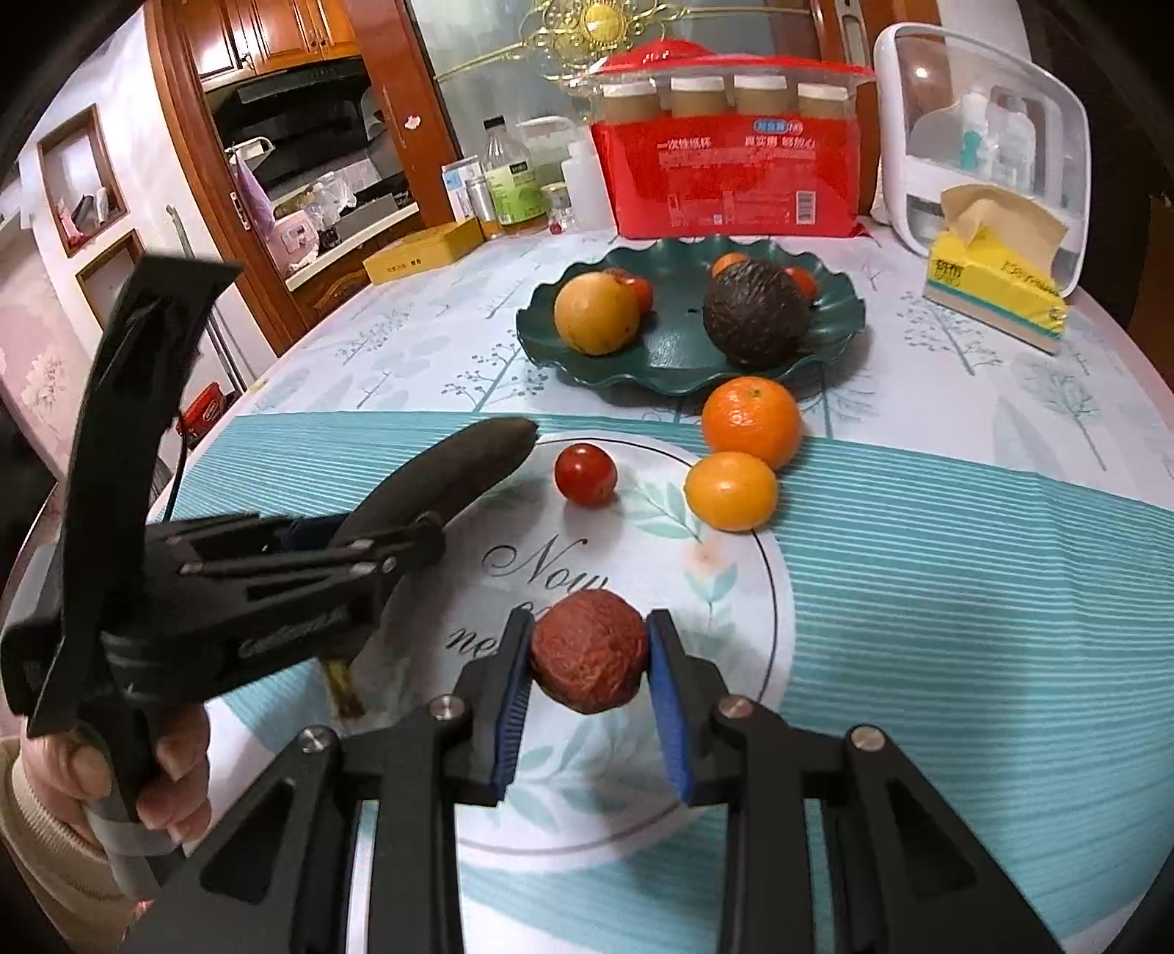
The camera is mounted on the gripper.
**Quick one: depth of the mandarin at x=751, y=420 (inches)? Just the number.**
6.8

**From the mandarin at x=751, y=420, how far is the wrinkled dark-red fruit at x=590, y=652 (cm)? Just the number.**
11.9

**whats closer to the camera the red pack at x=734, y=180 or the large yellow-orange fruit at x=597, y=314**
large yellow-orange fruit

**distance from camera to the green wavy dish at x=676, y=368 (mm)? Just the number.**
253

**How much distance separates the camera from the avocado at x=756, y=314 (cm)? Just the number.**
20.1

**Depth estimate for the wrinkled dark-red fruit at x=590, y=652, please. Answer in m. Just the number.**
0.100

